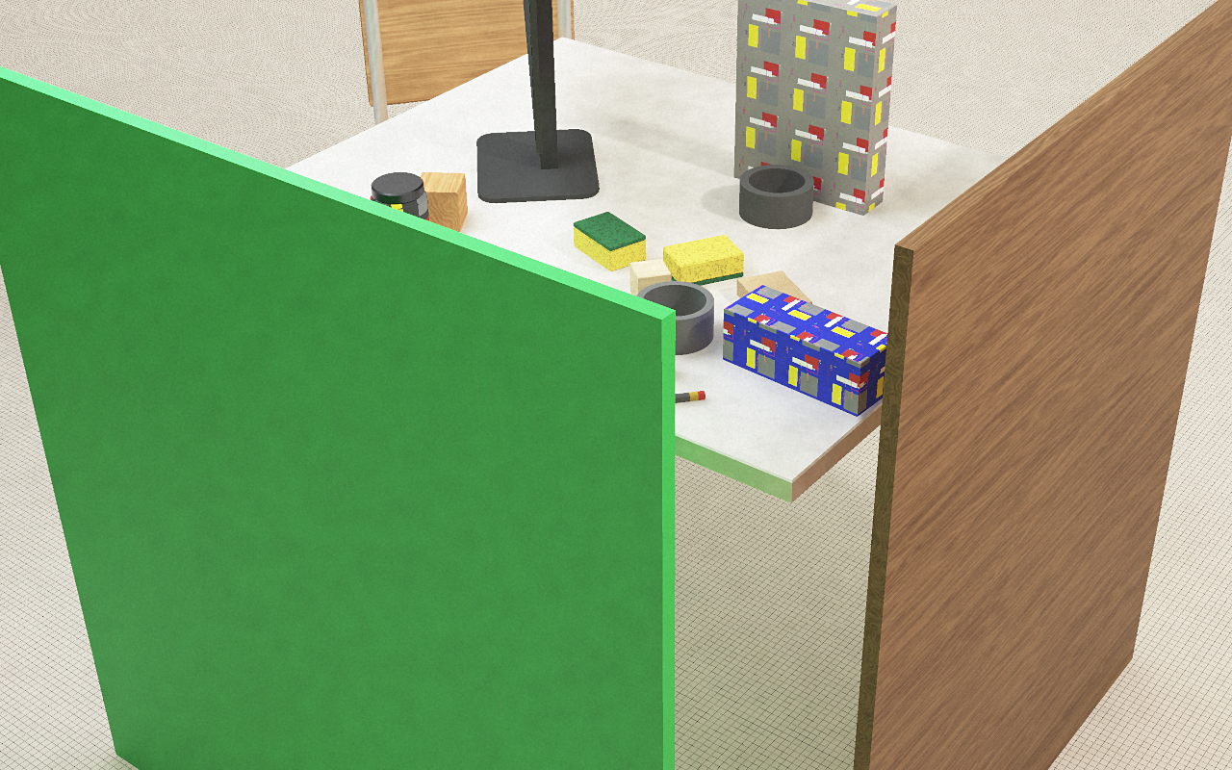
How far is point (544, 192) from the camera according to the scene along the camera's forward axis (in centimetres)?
238.1

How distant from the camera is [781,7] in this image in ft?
7.409

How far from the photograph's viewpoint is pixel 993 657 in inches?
85.05

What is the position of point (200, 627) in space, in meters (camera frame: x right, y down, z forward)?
(-0.545, 0.317, 2.254)

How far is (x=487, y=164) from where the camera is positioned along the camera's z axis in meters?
2.464

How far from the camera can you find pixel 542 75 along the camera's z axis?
2.369 metres

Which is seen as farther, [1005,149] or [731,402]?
[1005,149]

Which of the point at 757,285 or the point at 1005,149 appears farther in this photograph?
the point at 1005,149

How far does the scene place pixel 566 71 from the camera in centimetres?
277.8

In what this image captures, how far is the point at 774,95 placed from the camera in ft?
7.640

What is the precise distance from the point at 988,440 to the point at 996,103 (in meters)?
2.924

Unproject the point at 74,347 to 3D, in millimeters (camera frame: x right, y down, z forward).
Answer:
(-672, -46, 2134)

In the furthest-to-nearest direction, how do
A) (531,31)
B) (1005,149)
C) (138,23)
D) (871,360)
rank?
1. (138,23)
2. (1005,149)
3. (531,31)
4. (871,360)

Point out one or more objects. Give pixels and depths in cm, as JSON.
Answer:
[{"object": "battery", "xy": [690, 397], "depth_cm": 193.9}, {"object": "box", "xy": [807, 348], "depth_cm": 192.1}]

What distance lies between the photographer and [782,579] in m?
2.936

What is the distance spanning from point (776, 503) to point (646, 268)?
42.80 inches

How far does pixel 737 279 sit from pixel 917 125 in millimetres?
2525

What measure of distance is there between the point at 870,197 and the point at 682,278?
13.15 inches
